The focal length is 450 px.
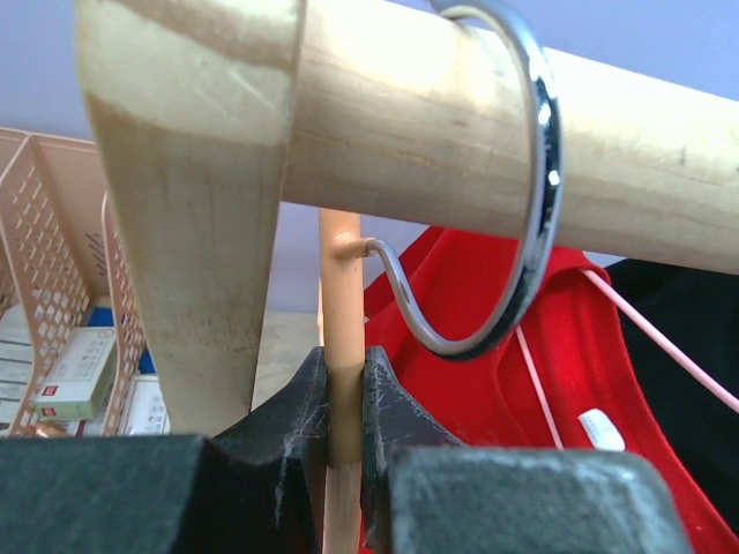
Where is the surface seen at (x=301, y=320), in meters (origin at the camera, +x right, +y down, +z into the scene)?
(-0.112, 0.060, 0.688)

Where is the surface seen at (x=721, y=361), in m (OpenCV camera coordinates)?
(0.274, 0.064, 0.352)

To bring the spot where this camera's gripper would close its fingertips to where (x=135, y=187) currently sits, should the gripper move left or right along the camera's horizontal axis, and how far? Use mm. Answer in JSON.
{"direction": "left", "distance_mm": 30}

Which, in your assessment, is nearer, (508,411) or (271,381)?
(508,411)

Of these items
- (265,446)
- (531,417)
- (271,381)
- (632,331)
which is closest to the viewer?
(265,446)

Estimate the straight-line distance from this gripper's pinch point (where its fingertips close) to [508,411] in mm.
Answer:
172

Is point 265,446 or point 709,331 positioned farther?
point 709,331

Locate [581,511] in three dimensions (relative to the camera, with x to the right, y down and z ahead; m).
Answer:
(0.014, 0.015, 0.030)

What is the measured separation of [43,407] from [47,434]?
28 millimetres

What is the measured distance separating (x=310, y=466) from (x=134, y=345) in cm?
52.7

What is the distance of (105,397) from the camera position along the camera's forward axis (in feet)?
1.666

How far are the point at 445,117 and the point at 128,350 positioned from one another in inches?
21.26

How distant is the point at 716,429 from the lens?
33.4 cm

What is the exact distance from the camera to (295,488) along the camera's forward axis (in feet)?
0.239

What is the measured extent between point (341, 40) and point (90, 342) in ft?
1.898

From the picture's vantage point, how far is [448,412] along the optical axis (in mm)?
337

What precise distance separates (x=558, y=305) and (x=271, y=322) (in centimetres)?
49.0

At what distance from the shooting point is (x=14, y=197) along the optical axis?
0.397 m

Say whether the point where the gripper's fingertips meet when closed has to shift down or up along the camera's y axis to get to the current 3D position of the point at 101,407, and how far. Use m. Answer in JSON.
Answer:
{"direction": "down", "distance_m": 0.119}

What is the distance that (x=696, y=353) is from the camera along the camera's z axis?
0.374 m

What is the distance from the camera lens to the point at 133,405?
0.512m

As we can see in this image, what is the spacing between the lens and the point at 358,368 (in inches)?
4.69

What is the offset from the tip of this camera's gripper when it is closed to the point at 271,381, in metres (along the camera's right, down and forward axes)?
(-0.134, 0.114, 0.470)

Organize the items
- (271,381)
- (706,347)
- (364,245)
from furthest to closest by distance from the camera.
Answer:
(271,381), (706,347), (364,245)

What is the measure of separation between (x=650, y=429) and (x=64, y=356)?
0.572 m

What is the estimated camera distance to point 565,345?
0.256 meters
